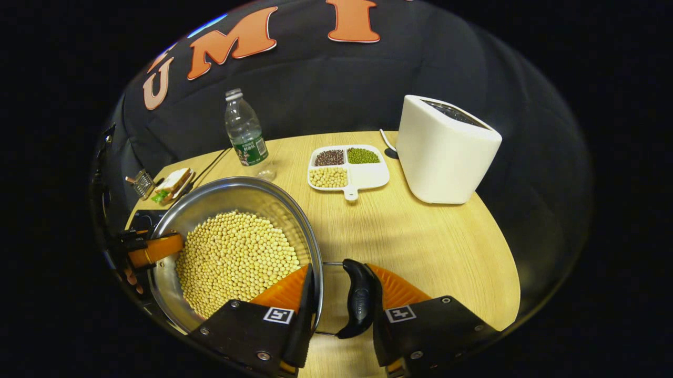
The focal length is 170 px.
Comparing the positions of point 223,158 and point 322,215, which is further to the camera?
point 223,158

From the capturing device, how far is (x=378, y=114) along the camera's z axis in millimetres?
518

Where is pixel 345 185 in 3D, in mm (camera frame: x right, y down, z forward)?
(21, -43, 322)

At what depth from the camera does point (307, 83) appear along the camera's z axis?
1.345 feet

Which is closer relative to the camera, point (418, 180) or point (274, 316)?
point (274, 316)

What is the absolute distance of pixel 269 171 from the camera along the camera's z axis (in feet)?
1.138

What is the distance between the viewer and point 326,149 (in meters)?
0.407

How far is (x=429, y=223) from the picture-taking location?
267mm

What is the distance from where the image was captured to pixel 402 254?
0.763ft

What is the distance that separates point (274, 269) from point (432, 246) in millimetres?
233

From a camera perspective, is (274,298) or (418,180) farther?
(418,180)

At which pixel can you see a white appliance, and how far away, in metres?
[447, 149], 0.191 metres

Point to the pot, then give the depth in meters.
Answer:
(231,191), 0.201 meters

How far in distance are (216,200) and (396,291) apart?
0.247 meters

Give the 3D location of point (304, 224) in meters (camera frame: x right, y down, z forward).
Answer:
(-0.025, 0.018, 0.145)

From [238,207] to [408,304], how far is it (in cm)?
23.8

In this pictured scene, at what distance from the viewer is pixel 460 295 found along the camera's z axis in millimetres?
170

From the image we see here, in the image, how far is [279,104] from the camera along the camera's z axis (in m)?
0.466

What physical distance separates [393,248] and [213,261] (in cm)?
26.4
